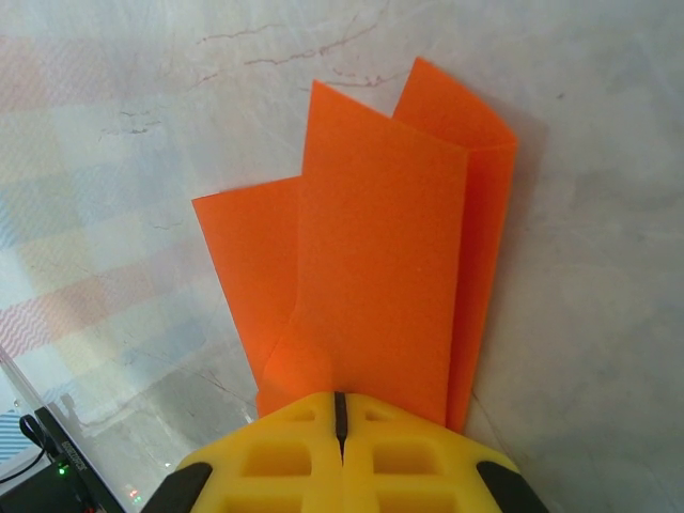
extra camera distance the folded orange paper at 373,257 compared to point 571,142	2.1 centimeters
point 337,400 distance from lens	8.5 centimeters
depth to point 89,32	10.8 centimeters
